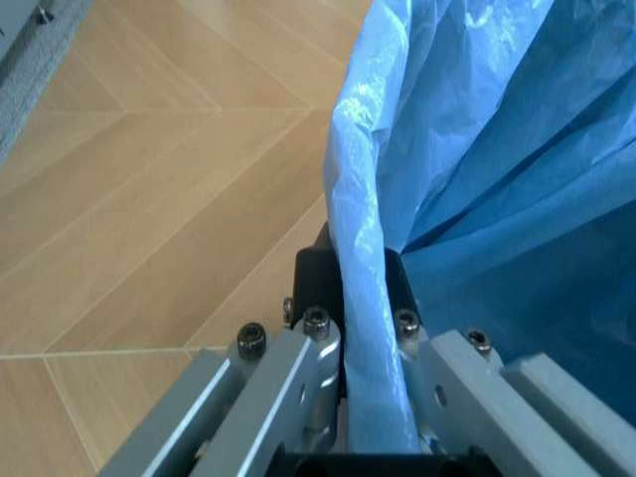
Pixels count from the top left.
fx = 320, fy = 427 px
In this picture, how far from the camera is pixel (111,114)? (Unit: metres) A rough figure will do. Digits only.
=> 0.67
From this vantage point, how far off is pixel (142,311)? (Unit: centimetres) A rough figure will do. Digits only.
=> 47
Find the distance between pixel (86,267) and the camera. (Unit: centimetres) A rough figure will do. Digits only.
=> 50
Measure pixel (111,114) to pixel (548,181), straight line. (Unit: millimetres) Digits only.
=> 762
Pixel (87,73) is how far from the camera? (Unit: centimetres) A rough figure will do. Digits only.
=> 73
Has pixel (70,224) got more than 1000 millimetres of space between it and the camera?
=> No
